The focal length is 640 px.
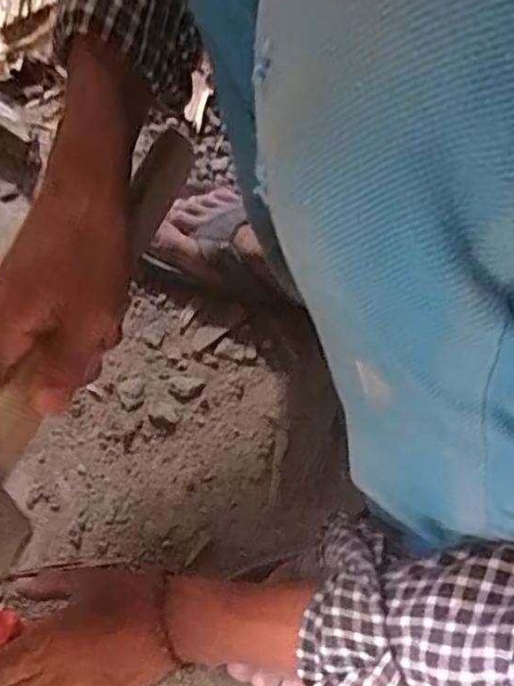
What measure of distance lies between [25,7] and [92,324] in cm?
66.9

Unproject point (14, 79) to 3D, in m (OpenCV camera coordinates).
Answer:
(-0.263, -0.265, 0.759)

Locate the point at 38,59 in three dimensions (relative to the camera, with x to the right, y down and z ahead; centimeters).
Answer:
(-24.0, -28.7, 77.3)

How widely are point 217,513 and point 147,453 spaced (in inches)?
3.15

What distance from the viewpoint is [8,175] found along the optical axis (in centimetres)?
69.5

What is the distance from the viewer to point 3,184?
691mm

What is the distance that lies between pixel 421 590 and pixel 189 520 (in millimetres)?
236

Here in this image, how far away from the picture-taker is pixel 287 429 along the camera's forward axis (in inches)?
21.67

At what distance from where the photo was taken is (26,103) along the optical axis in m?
0.757

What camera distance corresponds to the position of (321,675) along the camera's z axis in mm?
305

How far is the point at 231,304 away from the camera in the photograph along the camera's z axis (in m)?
0.607

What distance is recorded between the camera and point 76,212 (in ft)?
1.116

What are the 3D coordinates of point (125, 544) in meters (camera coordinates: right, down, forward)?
(-0.102, 0.157, 0.468)

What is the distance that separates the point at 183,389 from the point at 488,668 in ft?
1.175

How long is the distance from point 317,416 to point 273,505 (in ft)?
0.334

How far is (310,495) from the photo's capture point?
1.683 feet

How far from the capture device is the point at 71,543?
0.466 m
